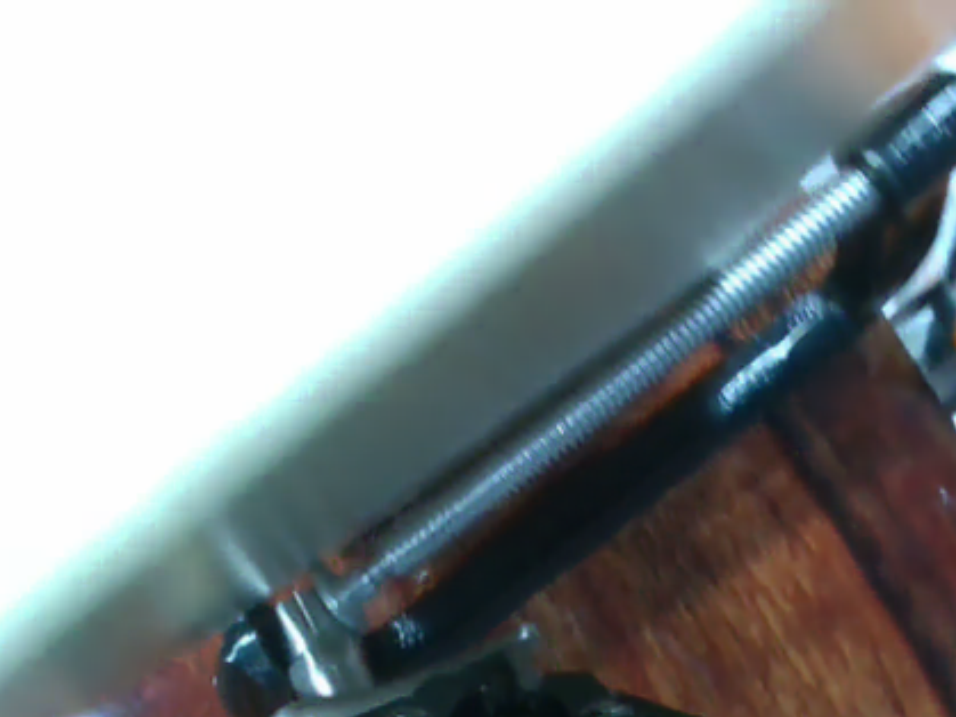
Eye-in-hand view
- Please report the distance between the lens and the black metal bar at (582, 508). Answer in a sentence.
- Judging by eye, the black metal bar at (582, 508) is 14.7 inches from the camera.
